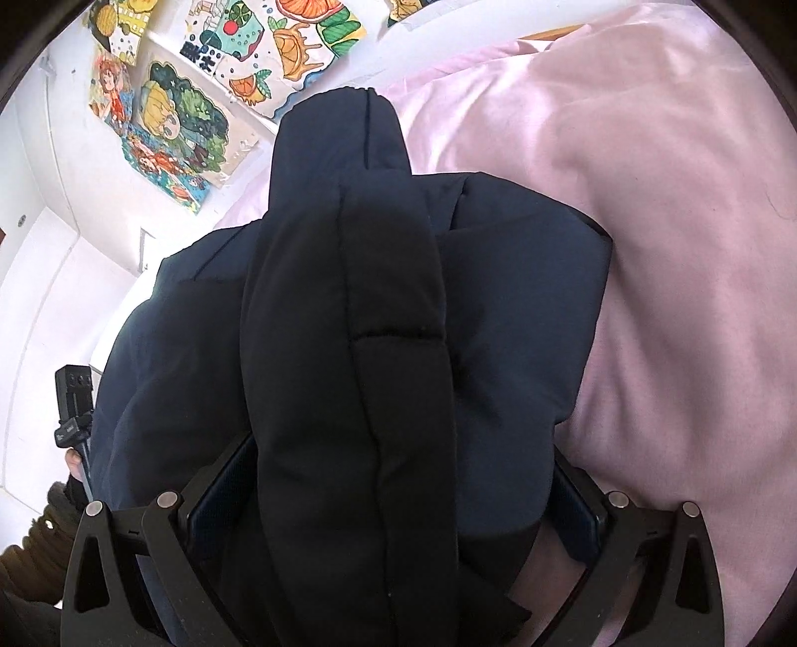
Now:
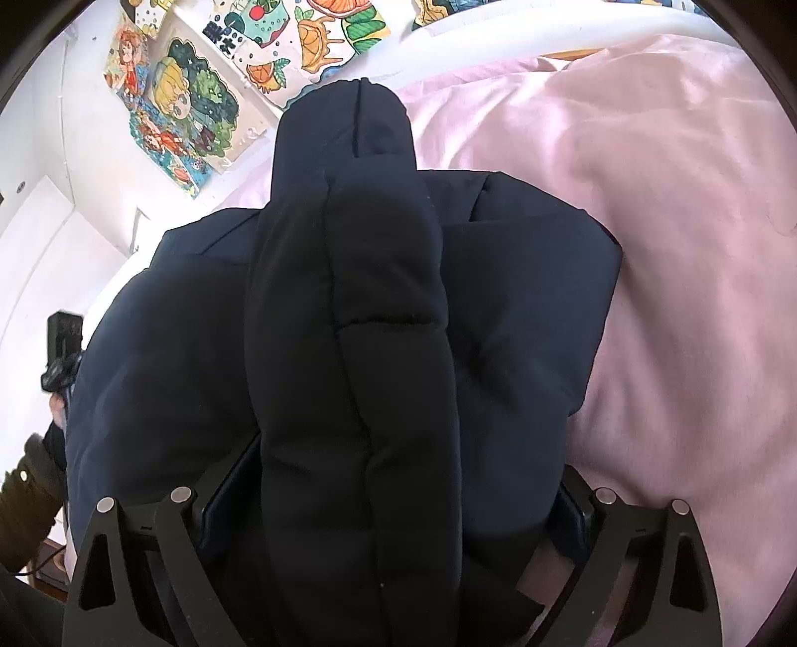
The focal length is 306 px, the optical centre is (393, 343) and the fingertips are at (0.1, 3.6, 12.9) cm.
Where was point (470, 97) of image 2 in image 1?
[452, 91]
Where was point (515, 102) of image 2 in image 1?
[496, 92]
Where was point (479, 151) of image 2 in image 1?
[463, 149]
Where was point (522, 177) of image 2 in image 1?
[504, 175]
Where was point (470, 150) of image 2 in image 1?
[454, 148]
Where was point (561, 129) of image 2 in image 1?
[543, 116]
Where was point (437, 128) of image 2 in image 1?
[422, 127]
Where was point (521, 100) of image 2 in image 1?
[502, 89]
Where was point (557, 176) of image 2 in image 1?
[540, 169]
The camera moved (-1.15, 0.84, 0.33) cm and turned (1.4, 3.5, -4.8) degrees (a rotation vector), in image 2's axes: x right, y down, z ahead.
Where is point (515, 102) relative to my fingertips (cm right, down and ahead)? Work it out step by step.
Match in image 1: (496, 92)
Lens distortion: too large to triangulate
Depth by eye ≈ 16.0 cm
Right of the camera ≈ 9.0 cm
Down from the camera ≈ -17.9 cm
Offset = (right, down, depth) − fingertips = (9.0, -17.9, 16.0) − (0.1, 3.6, 12.9) = (8.9, -21.5, 3.1) cm
Between the fingers? no
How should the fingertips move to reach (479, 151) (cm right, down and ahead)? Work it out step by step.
Match in image 1: (463, 149)
Lens distortion: too large to triangulate
Depth by eye ≈ 16.2 cm
Right of the camera ≈ 5.5 cm
Down from the camera ≈ -12.3 cm
Offset = (right, down, depth) − fingertips = (5.5, -12.3, 16.2) − (0.1, 3.6, 12.9) = (5.4, -15.9, 3.3) cm
Between the fingers? no
